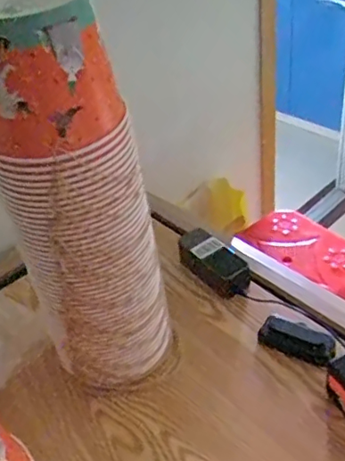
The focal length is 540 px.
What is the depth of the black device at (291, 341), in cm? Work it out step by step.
Endpoints: (260, 327), (335, 353)
True size ≈ 11.5 cm
Size in the image = √((335 - 260)² + (353 - 327)²) = 79 px
Depth = focal length × true size / size in the image = 540 × 11.5 / 79 = 78.6 cm
